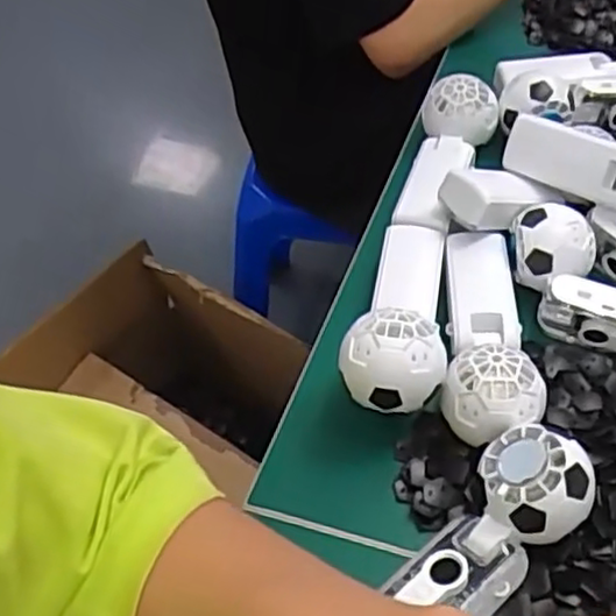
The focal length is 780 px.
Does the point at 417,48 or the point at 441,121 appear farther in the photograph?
the point at 417,48

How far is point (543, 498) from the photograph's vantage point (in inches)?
15.64

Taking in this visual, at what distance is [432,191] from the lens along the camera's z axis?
0.589m

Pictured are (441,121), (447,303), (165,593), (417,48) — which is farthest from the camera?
(417,48)

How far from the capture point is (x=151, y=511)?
1.136 feet

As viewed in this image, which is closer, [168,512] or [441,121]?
[168,512]

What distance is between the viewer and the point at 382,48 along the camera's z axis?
0.748 meters

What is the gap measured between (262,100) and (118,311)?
43.9 centimetres

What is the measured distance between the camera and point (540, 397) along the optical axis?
0.455 m

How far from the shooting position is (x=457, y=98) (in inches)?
24.94

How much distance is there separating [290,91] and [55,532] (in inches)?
29.38

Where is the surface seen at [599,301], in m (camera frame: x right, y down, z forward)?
(0.192, -0.005, 0.498)

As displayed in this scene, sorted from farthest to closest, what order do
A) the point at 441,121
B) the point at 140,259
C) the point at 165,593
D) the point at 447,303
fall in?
the point at 140,259 → the point at 441,121 → the point at 447,303 → the point at 165,593

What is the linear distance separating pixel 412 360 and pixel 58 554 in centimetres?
21.2

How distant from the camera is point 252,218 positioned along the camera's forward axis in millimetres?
1117

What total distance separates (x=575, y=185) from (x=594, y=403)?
0.177m

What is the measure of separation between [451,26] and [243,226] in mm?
468

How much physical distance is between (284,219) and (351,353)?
25.92 inches

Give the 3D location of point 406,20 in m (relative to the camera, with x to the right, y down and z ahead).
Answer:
(0.094, -0.269, 0.732)

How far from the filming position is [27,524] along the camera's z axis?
315 millimetres

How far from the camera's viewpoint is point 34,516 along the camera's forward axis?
31.5 cm

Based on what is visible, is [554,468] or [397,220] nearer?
[554,468]

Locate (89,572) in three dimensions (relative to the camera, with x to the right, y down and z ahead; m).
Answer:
(-0.089, 0.109, 0.332)
